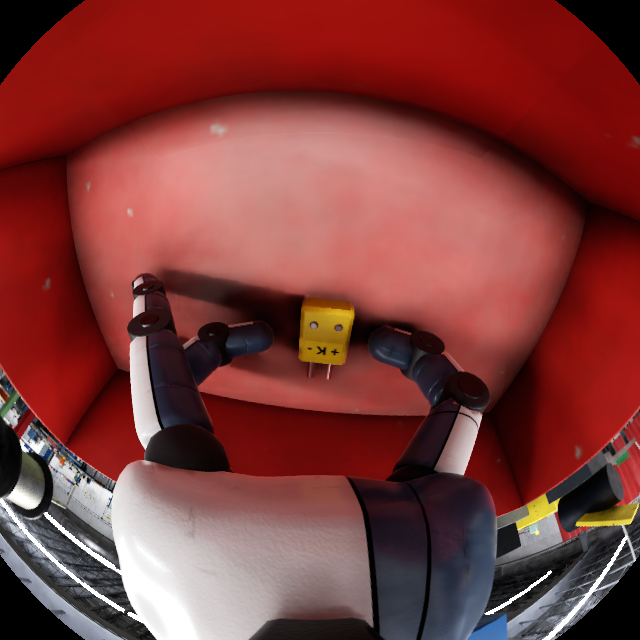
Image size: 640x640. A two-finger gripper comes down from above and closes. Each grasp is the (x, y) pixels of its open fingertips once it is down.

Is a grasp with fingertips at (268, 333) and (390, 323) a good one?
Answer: No

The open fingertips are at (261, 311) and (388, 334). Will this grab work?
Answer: No

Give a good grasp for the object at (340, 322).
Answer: [[322, 377], [329, 258]]

